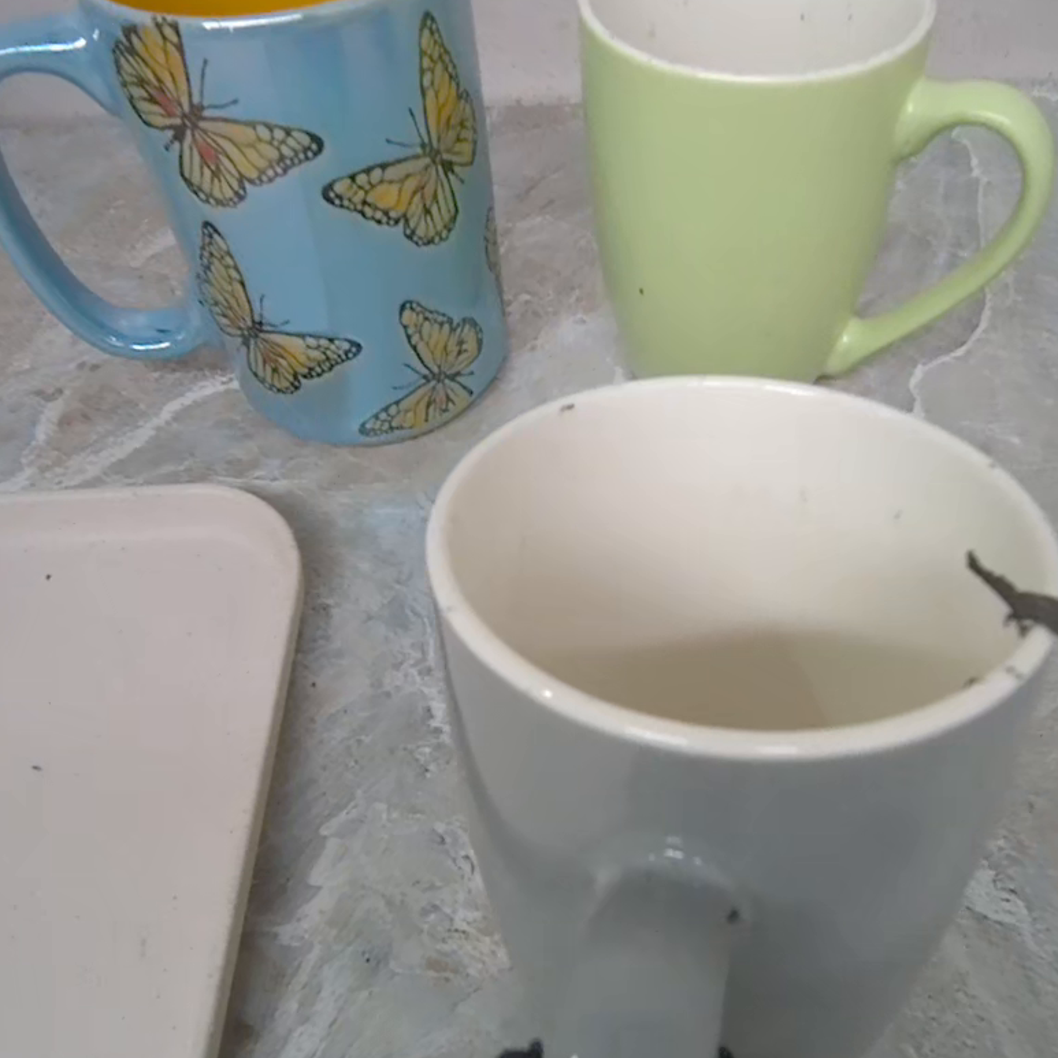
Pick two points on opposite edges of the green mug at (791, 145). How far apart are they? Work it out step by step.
True span ≈ 10.6 cm
Endpoints: (592, 166), (1045, 119)
Span in pixels = √((1045 - 592)² + (166 - 119)²) = 455 px
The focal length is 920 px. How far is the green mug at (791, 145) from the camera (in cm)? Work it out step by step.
Distance from the camera = focal length · true span / span in pixels = 920 · 10.6 / 455 = 21.4 cm
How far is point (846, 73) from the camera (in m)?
0.20
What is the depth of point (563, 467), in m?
0.14
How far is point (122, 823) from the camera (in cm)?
20.9
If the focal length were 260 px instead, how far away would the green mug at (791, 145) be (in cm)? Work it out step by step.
Distance from the camera = focal length · true span / span in pixels = 260 · 10.6 / 455 = 6.1 cm
